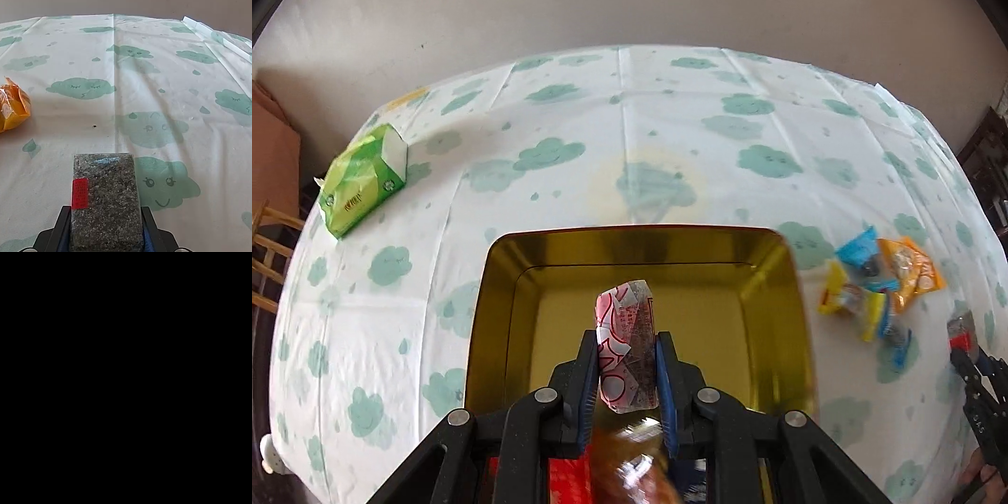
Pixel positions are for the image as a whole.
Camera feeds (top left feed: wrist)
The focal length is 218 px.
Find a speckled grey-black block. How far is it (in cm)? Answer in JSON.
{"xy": [103, 200], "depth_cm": 10.8}
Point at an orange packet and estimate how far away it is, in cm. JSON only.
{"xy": [1, 113], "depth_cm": 16.5}
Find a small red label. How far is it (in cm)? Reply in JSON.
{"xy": [81, 194], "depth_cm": 11.1}
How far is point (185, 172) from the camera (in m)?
0.15
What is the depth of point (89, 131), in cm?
17.8
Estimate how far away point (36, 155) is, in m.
0.16
